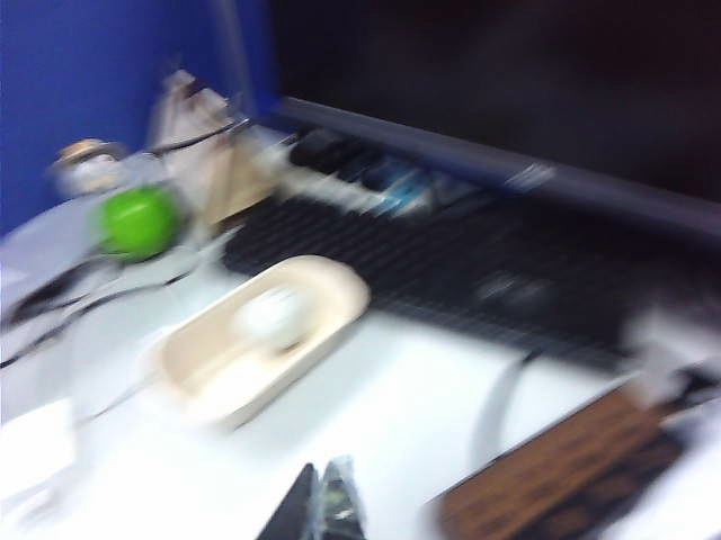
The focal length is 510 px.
Please give distance of the spot at 76,253 from the spot at 350,107.
a) 34.3 centimetres
b) 19.6 centimetres
a
How far does the camera sit from the spot at 442,478?
a) 23.6 centimetres
b) 38.6 centimetres
c) 63.2 centimetres
b
checking depth order, the spot at 187,422 or the spot at 76,253 nearer the camera?
a) the spot at 76,253
b) the spot at 187,422
b
